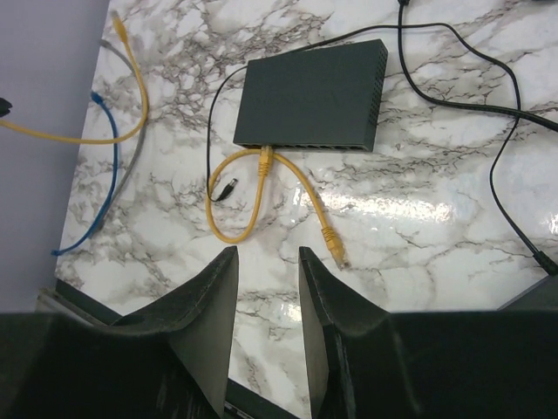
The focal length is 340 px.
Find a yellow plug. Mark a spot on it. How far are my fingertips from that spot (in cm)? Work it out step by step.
Where the fingertips would meet: pixel (267, 256), depth ~ 14.9 cm
Yellow plug: pixel (334, 243), depth ~ 32.2 cm
Forward = object depth - fingertip depth = 32.2 - 14.9 = 17.3 cm
Right of the fingertips ~ 5.6 cm
Down from the fingertips ~ 1.1 cm
Total distance = sqrt(forward**2 + right**2 + down**2) = sqrt(17.3**2 + 5.6**2 + 1.1**2) = 18.2 cm
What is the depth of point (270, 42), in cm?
41.4
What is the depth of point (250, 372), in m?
0.372
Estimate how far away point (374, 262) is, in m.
0.311
